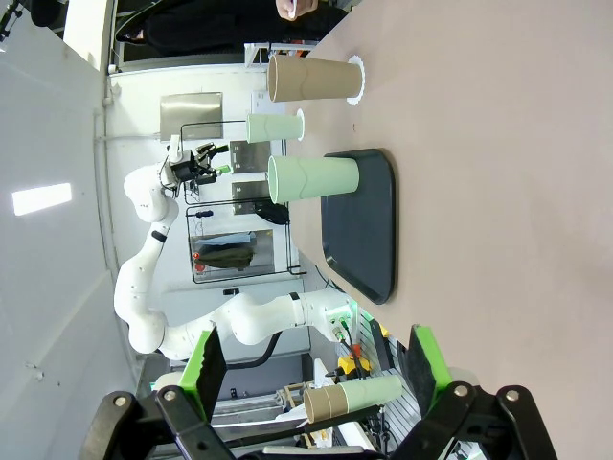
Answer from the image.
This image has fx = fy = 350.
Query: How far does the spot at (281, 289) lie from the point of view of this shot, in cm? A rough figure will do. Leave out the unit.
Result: 465
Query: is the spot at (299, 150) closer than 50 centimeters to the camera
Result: No
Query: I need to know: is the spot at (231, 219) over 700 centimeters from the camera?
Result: No
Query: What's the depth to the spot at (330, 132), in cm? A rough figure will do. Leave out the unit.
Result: 76
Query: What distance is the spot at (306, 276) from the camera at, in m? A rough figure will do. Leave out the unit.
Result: 4.50
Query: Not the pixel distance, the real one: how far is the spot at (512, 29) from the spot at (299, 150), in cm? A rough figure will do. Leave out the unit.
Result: 82
